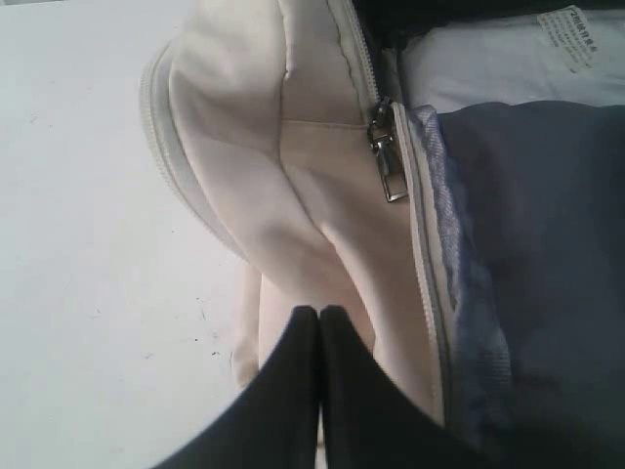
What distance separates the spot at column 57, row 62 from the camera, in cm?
Looks like 50.1 cm.
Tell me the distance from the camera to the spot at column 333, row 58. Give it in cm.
17.4 cm, roughly.
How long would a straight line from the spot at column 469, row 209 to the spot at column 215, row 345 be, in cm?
Close to 16.9 cm.
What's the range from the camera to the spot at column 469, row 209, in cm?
Somewhere near 14.0 cm.
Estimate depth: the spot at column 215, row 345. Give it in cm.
The depth is 25.8 cm.
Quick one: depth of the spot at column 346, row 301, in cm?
The depth is 16.7 cm.
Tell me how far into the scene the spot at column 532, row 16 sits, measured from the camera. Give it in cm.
The depth is 31.2 cm.
